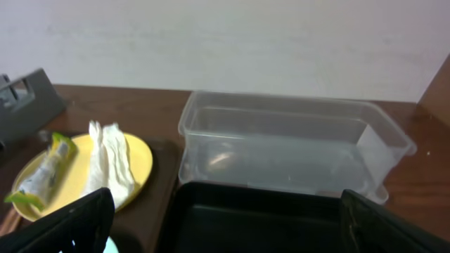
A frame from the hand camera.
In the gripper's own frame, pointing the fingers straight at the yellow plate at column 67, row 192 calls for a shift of 22.6 cm to the left and 15.4 cm down.
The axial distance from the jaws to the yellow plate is 18.4 cm.
